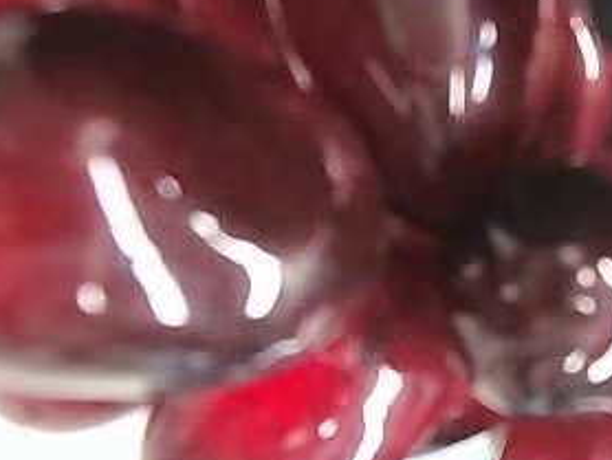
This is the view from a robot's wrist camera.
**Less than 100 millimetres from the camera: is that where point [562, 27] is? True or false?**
True

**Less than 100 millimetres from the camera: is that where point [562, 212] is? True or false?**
True

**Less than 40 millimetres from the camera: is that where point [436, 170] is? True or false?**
False

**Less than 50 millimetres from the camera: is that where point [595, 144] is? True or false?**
False

